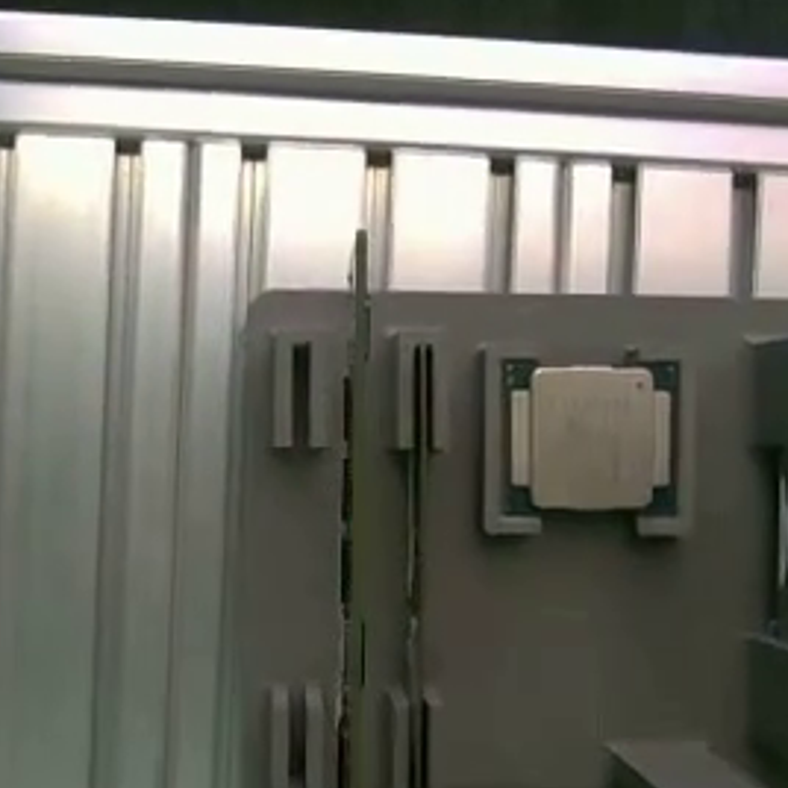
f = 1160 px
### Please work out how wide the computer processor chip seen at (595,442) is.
43mm

